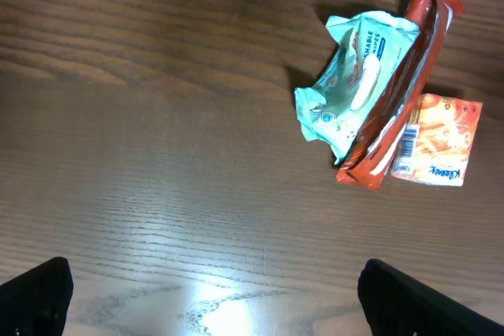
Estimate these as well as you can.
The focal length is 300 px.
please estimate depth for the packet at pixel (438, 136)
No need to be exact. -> 0.25 metres
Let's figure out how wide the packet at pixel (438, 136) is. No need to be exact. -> 0.05 metres
